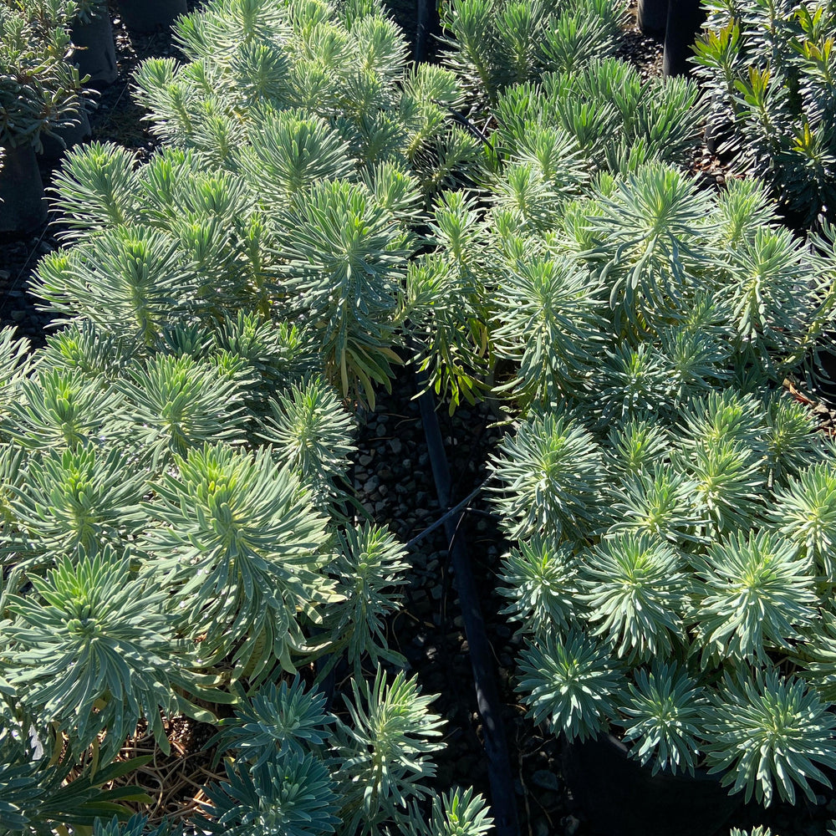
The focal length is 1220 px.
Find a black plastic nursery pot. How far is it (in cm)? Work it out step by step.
Pixel: (95, 50)
Edge pixels: (92, 18), (99, 87)
Size in the image = sqrt((99 - 92)^2 + (87 - 18)^2) = 69 px
Actual size ≈ 20.0 cm
Depth = focal length * actual size / size in the image = 1220 * 20.0 / 69 = 353.6 cm
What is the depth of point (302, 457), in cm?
170.7
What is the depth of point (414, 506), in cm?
246.9
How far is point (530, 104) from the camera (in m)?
2.14
